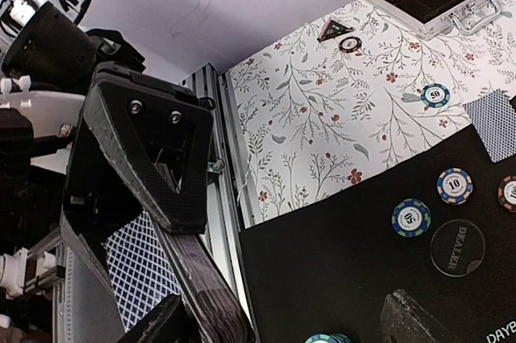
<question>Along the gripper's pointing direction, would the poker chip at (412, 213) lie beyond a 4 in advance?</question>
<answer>yes</answer>
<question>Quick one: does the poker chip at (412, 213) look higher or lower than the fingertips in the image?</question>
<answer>higher</answer>
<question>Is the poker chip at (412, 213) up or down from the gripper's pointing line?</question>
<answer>down</answer>
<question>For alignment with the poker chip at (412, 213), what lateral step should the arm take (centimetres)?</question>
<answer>right by 13.8 cm</answer>
